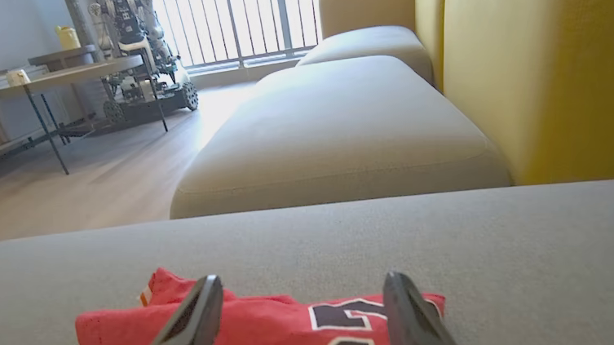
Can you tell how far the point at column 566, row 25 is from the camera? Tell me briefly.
Maybe 0.53 m.
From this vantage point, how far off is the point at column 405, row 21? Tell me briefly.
About 2.67 m.
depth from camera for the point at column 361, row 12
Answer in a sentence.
It's roughly 2.76 m from the lens.
